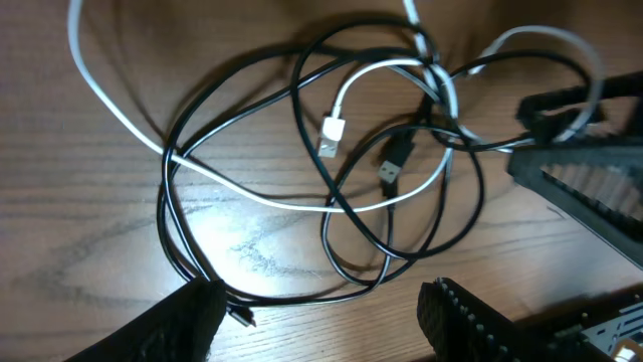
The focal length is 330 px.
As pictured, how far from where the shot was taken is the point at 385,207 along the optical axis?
25.1cm

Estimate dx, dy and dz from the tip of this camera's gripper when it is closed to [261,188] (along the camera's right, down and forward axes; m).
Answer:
(-0.039, -0.029, 0.115)

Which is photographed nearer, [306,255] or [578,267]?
[306,255]

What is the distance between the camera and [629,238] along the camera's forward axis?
0.136 m

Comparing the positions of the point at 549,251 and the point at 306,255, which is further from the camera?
the point at 549,251

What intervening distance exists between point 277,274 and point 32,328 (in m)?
0.146

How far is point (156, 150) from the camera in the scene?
0.592 feet

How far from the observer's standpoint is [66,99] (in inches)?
6.27

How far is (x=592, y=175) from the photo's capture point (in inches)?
5.57

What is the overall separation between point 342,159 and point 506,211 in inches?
7.16

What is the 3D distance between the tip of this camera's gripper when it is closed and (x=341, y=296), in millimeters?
177

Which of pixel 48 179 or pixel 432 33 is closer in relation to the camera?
pixel 48 179

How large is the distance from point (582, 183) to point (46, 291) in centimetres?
28.5

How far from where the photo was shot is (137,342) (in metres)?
0.058

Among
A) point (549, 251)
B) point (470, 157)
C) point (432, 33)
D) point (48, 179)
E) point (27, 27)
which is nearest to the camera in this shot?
point (27, 27)

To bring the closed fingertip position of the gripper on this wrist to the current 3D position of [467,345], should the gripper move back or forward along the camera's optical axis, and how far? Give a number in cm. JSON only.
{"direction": "back", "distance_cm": 2.2}

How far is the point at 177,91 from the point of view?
175 millimetres

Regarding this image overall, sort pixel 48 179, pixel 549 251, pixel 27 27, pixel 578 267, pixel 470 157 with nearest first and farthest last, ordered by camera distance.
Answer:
pixel 27 27
pixel 48 179
pixel 470 157
pixel 549 251
pixel 578 267

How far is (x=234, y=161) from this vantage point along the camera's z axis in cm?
19.9

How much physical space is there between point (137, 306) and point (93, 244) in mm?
50

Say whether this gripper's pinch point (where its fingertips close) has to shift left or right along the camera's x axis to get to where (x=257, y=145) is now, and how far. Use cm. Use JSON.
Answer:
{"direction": "left", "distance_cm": 4.0}

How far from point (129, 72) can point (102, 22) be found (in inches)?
0.95

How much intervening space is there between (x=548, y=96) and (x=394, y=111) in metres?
0.099

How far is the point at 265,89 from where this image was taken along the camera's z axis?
0.191 meters

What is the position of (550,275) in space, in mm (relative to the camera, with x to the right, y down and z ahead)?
(256, 106, 366)

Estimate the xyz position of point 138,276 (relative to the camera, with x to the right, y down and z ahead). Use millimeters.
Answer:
(-115, 59, 201)

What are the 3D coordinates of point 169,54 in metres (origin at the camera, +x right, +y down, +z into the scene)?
(-0.081, -0.066, 0.169)
